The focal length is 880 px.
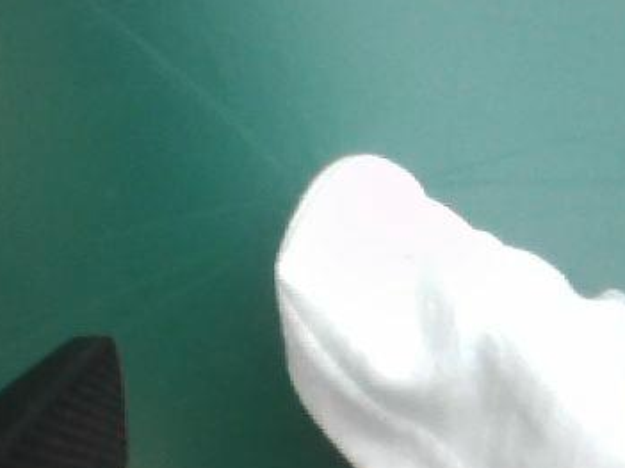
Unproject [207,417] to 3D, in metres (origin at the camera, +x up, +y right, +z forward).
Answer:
(-0.046, -0.026, 0.228)

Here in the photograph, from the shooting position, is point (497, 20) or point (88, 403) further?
point (497, 20)

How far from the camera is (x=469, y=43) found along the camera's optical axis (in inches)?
8.84

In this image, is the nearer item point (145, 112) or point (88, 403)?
point (88, 403)

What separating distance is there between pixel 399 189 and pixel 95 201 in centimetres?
8.0

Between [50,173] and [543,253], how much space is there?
12.9 cm

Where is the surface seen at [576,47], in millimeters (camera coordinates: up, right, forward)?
(48, 68, 221)

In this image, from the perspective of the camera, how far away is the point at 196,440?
22.8 cm

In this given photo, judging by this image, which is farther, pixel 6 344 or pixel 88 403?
pixel 6 344

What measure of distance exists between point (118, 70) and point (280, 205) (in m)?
0.057

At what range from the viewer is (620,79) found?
0.719 feet

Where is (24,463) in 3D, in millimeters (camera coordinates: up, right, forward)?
(-23, -29, 95)

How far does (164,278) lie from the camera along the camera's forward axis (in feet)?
0.758

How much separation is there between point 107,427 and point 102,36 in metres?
0.146

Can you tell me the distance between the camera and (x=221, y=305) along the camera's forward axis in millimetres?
229

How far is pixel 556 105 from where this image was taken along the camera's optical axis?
0.221 metres

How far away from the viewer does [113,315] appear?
0.232m

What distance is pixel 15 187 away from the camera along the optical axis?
0.237 m

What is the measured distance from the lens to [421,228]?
209 millimetres

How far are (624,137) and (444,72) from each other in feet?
0.160

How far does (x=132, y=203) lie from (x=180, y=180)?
0.045ft
